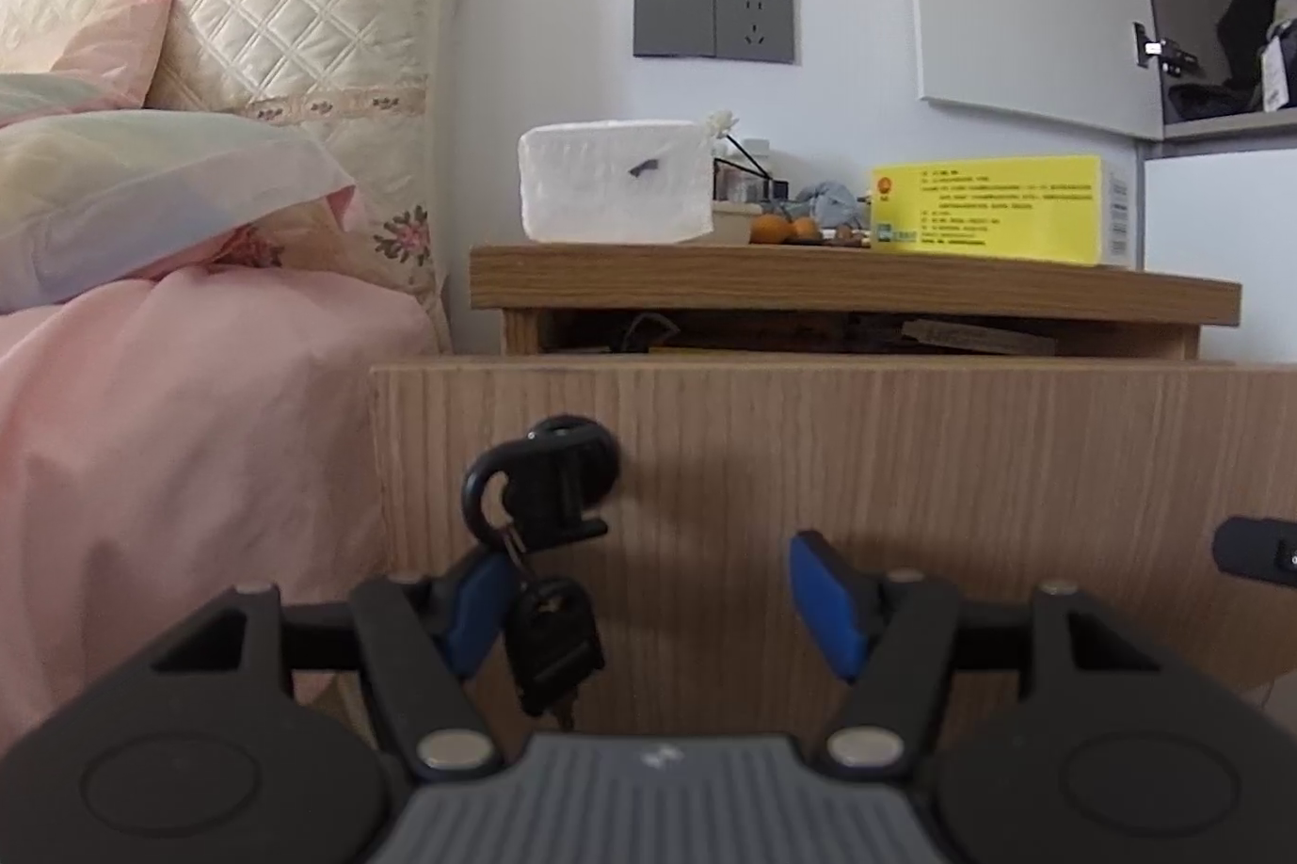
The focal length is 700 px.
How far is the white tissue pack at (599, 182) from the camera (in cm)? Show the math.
Real size ≈ 8.7 cm
Edges: (520, 182), (711, 182)
Size in the image = 711 − 520 = 191 px
Distance from the camera = focal length × real size ÷ size in the image = 700 × 8.7 ÷ 191 = 31.9 cm
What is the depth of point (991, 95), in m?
0.67
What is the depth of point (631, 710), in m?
0.17
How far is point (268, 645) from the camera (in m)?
0.08
